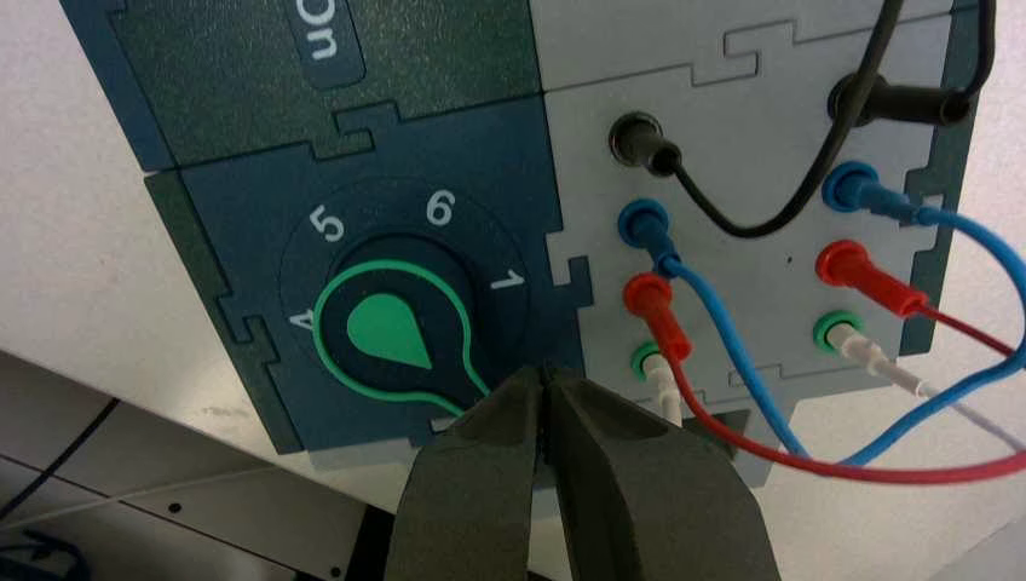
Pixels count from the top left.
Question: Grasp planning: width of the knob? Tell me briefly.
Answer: The estimated width of the knob is 0.041 m.

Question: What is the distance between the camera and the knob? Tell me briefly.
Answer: From where the picture was taken, the knob is about 0.132 m away.

